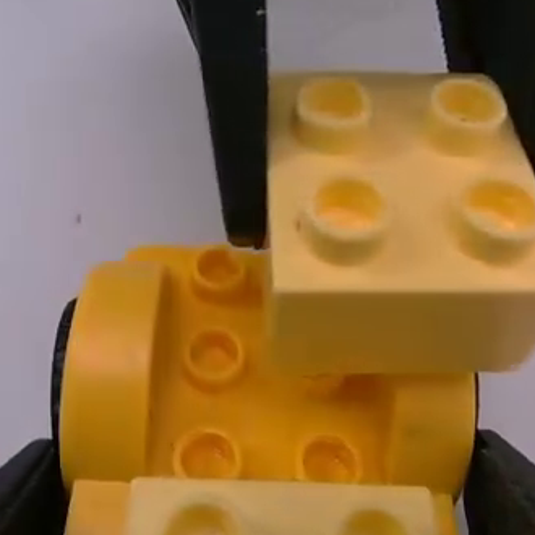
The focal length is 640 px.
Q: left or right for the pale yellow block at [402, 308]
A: Right.
